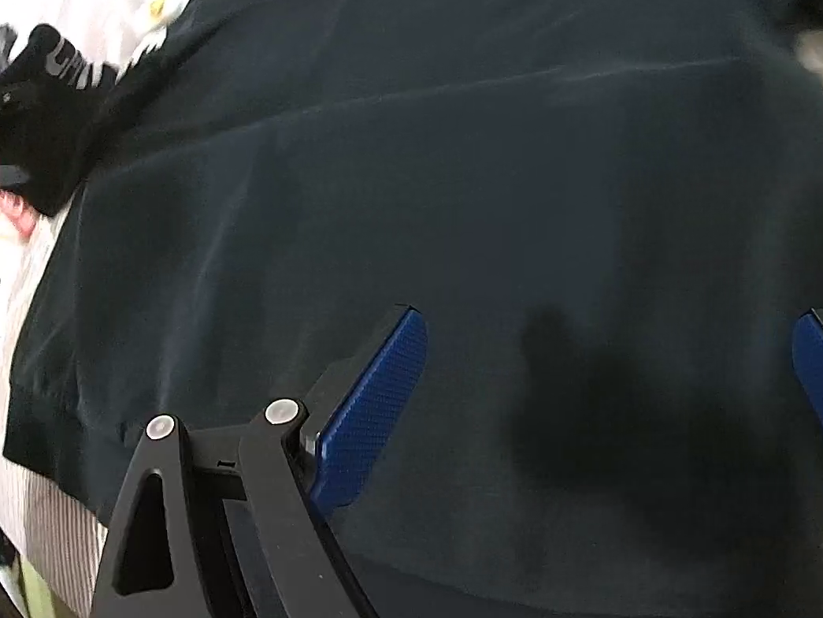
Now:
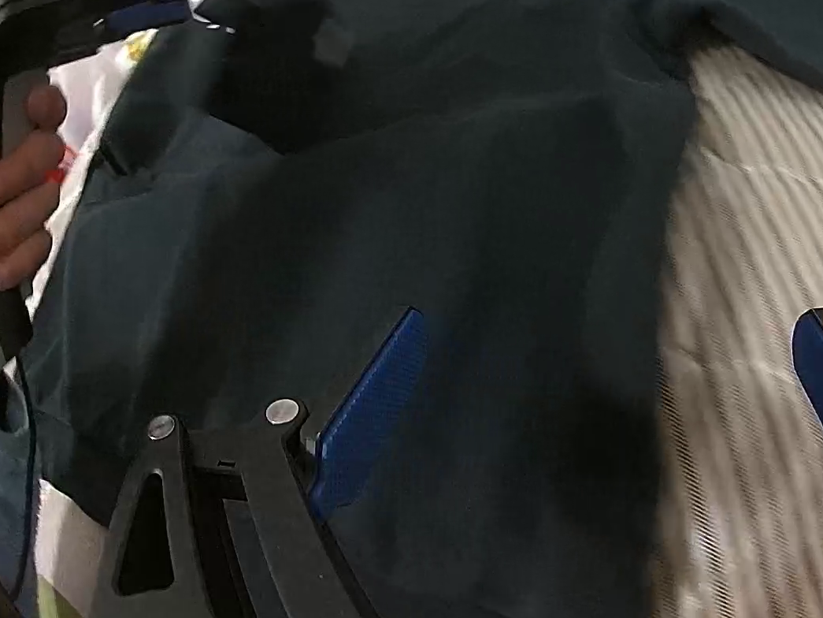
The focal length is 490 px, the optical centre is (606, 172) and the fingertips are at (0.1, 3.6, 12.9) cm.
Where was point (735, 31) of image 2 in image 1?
out of view
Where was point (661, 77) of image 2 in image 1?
[781, 52]
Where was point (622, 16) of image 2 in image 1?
out of view
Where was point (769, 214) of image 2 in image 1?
out of view
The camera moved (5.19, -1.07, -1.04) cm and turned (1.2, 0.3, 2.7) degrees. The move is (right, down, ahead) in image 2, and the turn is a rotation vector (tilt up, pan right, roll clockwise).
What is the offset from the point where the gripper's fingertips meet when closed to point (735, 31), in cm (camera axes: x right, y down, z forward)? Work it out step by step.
Match in image 1: out of view, so can't triangulate
Estimated depth ≈ 26.4 cm
Right of the camera ≈ 7.3 cm
Down from the camera ≈ -8.0 cm
Offset = (right, down, depth) − fingertips = (7.3, -8.0, 26.4) − (0.1, 3.6, 12.9) = (7.2, -11.6, 13.5) cm
Is that point where the fingertips would close? no
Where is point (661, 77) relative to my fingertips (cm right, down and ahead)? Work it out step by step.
Match in image 1: (781, 52)
Lens distortion: small
With the camera's turn undone = (781, 52) rotated by (-1.2, -0.3, -2.7) degrees = (772, 55)
Parallax in x = 772 − 661 = 111 px
Pixels from centre = 772 − 606 = 166 px
Depth = (focal length × move right − pixels from centre × move ahead) ÷ parallax = (490 × 5.19 − 166 × (-1.04)) ÷ 111 = (2543.1 − (-172.64)) ÷ 111 = 2715.74 ÷ 111 = 24.5 cm
Right of the camera = (x − centre x) × depth ÷ focal length = (661 − 606) × 24.5 ÷ 490 = 2.8 cm
Down from the camera = (y − centre y) × depth ÷ focal length = (77 − 172) × 24.5 ÷ 490 = -4.8 cm
Offset = (right, down, depth) − fingertips = (2.8, -4.8, 24.5) − (0.1, 3.6, 12.9) = (2.7, -8.4, 11.6) cm
Is that point where the fingertips would close? no
